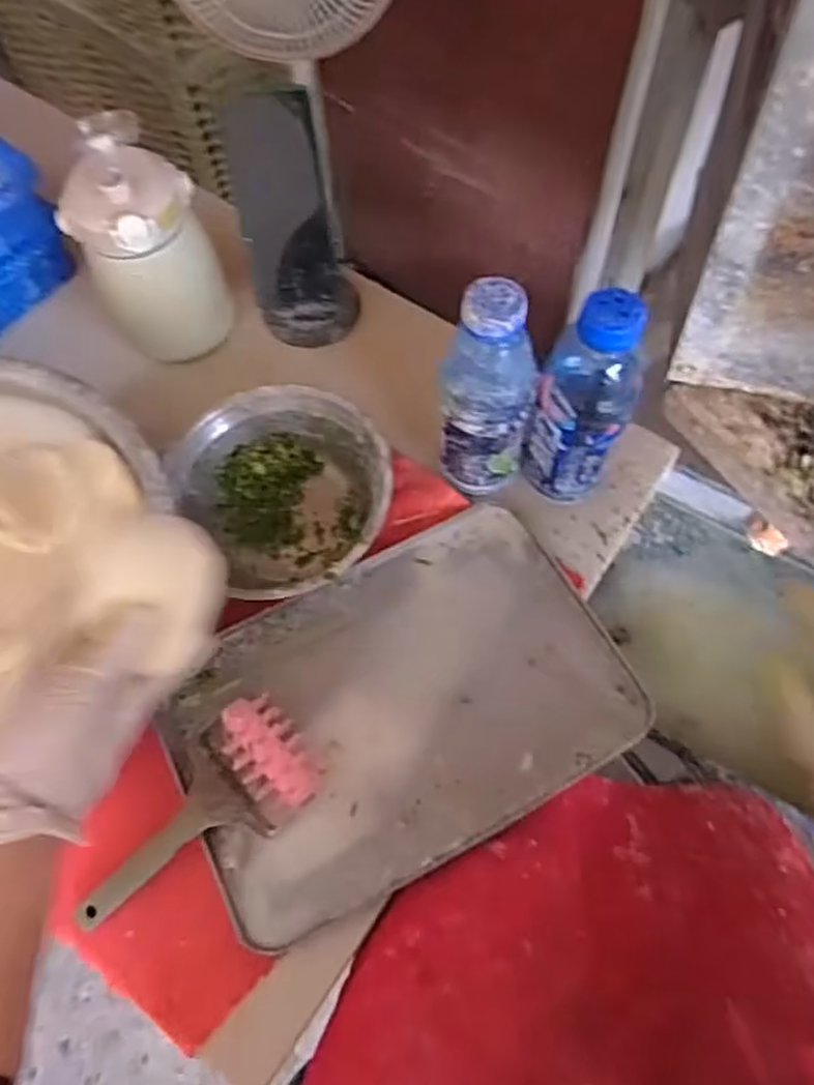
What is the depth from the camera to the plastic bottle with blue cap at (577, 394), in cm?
56.9
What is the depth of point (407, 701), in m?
0.56
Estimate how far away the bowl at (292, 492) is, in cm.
62.3
